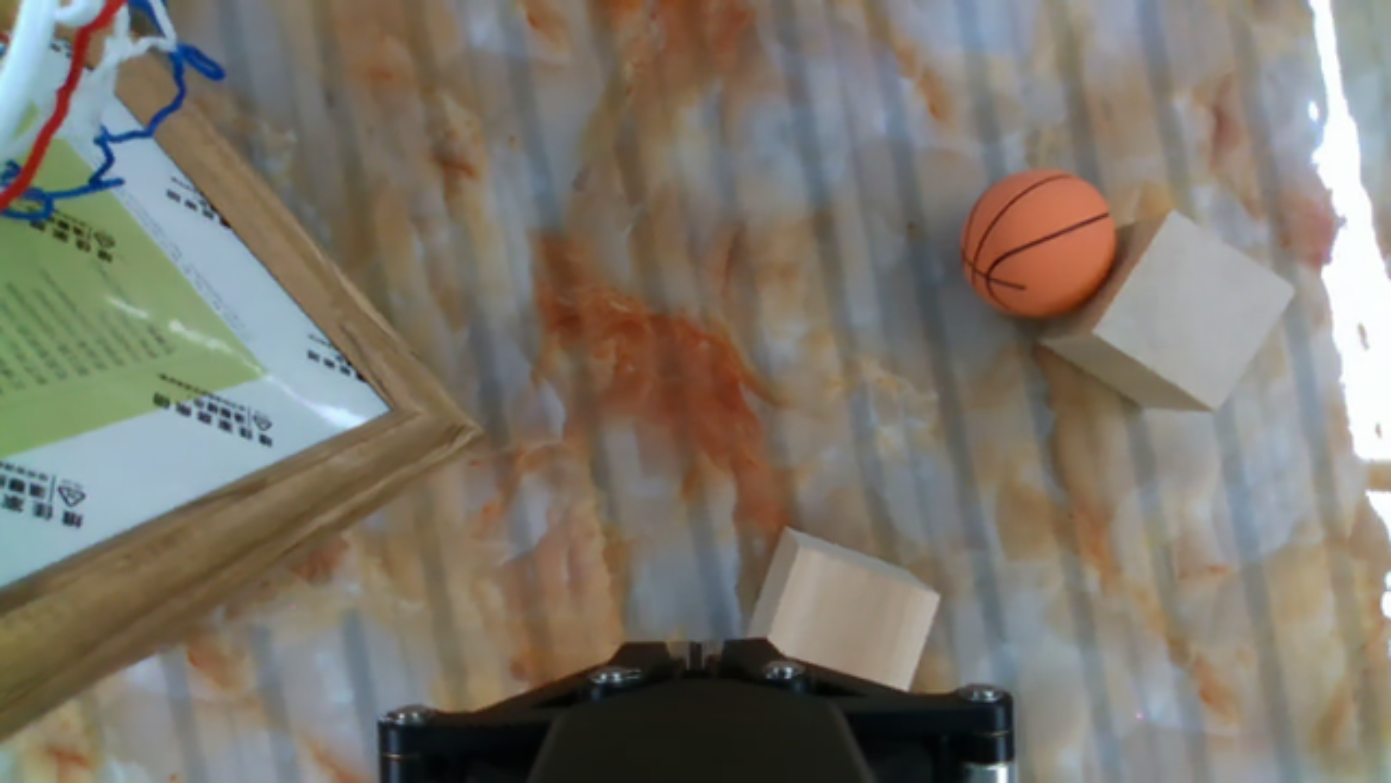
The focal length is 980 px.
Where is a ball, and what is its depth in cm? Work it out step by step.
Position in the image: (1039, 227)
Endpoints: (1038, 170), (1038, 316)
Apparent size = 316 - 170 = 146 px
Real size ~ 5.8 cm
Distance from the camera = focal length * real size / apparent size = 980 * 5.8 / 146 = 38.9 cm
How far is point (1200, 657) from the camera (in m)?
0.45
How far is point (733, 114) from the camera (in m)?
0.44
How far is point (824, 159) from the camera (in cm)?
44.1
